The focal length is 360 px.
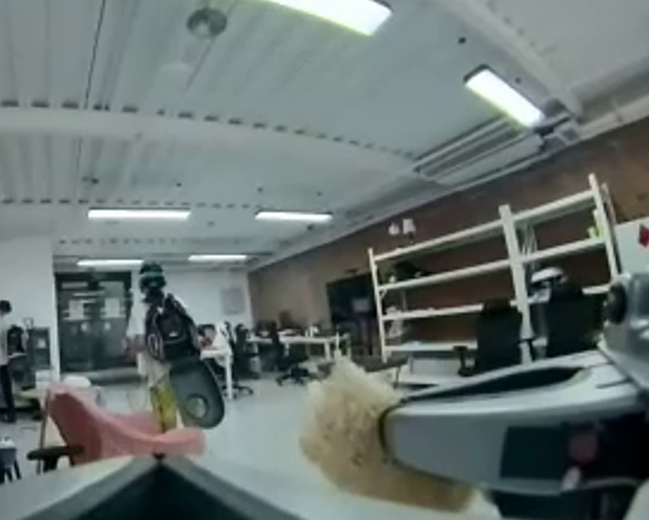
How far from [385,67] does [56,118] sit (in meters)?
2.600

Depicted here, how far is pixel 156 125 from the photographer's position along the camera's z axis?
2.649 metres

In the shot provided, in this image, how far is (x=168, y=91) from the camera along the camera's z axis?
8.049 feet

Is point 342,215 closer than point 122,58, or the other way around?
point 122,58

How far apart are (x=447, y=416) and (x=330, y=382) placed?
0.060 meters

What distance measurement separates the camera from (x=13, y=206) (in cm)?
314.1

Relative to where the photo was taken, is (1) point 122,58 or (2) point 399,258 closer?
(1) point 122,58

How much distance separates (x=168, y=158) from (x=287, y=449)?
304.0 centimetres

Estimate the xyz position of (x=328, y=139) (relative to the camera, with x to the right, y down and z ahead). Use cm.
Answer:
(8.1, -126.7, 393.2)

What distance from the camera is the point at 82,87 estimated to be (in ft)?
6.730

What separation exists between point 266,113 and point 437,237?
10.676 ft

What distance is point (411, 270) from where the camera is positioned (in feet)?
17.819

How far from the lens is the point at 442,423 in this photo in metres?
0.141

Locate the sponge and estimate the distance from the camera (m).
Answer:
(366, 435), 0.162 m

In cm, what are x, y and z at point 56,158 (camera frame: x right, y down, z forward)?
(-243.8, -104.9, 272.1)

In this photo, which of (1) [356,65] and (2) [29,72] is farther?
(1) [356,65]

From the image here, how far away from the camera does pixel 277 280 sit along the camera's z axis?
254.39 inches

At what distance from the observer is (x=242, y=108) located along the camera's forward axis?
298.4 centimetres
